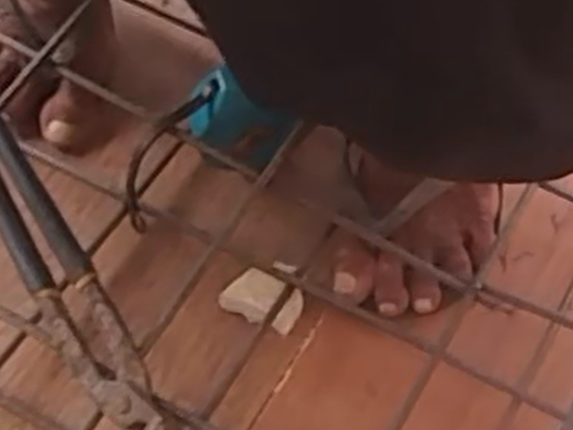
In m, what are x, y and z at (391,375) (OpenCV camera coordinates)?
(0.068, 0.103, 0.555)

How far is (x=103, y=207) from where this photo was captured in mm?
631

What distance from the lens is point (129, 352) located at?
484 millimetres

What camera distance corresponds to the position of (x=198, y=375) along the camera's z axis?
570 millimetres

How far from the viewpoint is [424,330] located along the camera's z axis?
55.1 centimetres

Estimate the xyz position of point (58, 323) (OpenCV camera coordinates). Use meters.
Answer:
(-0.122, 0.061, 0.496)

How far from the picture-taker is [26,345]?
576 mm

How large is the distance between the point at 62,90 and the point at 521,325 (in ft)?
1.156

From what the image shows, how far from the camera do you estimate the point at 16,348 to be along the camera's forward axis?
1.856 feet

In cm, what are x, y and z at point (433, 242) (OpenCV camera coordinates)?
(9.6, 1.8, 56.8)

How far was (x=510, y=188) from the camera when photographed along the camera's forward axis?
1.917ft

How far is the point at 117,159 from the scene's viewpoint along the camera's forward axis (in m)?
0.647

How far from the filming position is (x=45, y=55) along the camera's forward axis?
60.3cm
